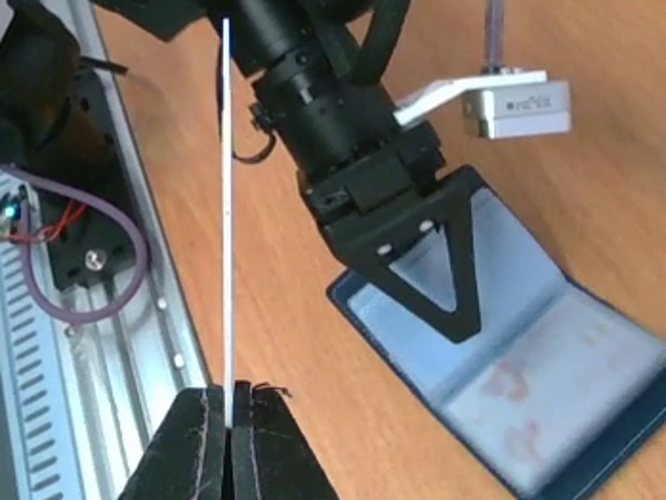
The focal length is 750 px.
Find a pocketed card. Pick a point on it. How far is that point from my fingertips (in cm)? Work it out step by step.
Where the fingertips would meet: at (228, 426), depth ~ 9.5 cm
Pocketed card: at (561, 384), depth ~ 35.9 cm
Forward = object depth - fingertip depth = 35.9 - 9.5 = 26.4 cm
Right of the fingertips ~ 16.2 cm
Down from the fingertips ~ 7.4 cm
Straight-line distance = sqrt(forward**2 + right**2 + down**2) = sqrt(26.4**2 + 16.2**2 + 7.4**2) = 31.8 cm
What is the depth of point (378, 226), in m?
0.324
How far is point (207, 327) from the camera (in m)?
0.461
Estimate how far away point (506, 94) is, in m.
0.342
